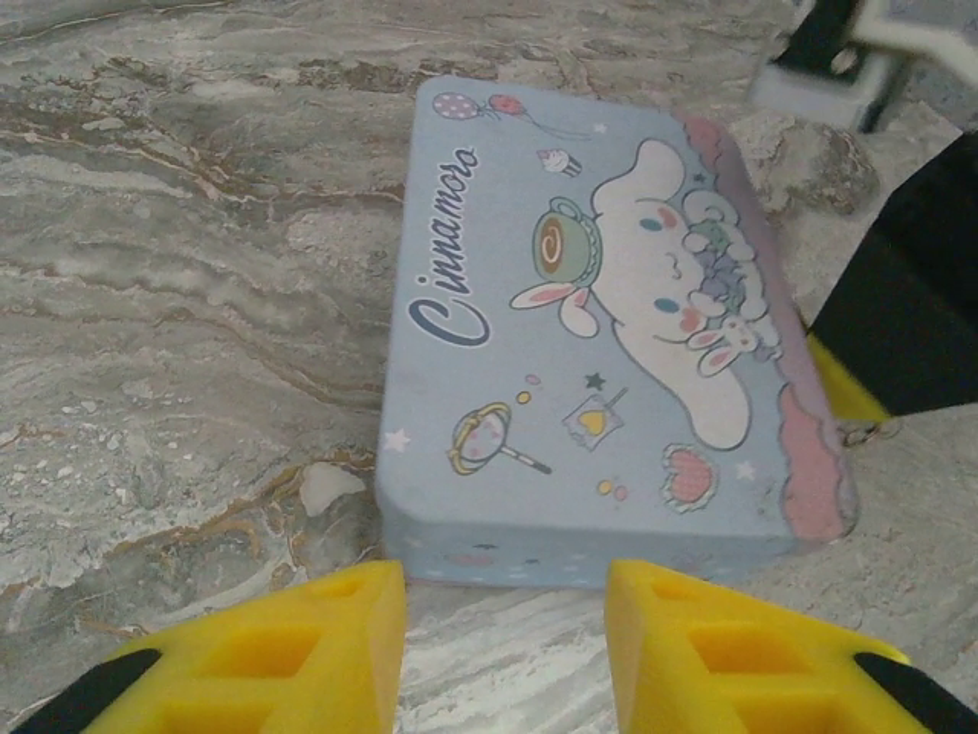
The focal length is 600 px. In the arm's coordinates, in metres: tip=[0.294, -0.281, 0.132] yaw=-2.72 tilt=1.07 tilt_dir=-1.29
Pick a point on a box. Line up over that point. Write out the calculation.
Box: pixel (505, 383)
Going straight down, the gripper lands at: (412, 687)
Gap right in the image ≈ 0.009 m
Gap up in the image ≈ 0.064 m
Image right, in the arm's axes = (cos(yaw), sin(yaw)) = (cos(-2.72), sin(-2.72)) = (-0.912, -0.409)
Image up, in the arm's axes = (-sin(yaw), cos(yaw)) = (0.409, -0.912)
Move = gap right × image right + gap up × image up = 0.009 × (-0.912, -0.409) + 0.064 × (0.409, -0.912) = (0.018, -0.062) m
New position = tip + move = (0.294, -0.281) + (0.018, -0.062) = (0.312, -0.343) m
Distance to move = √(0.018² + (-0.062)²) = 0.065 m
Lined up before moving (within 0.02 m)? 0.065 ≥ 0.02, so no
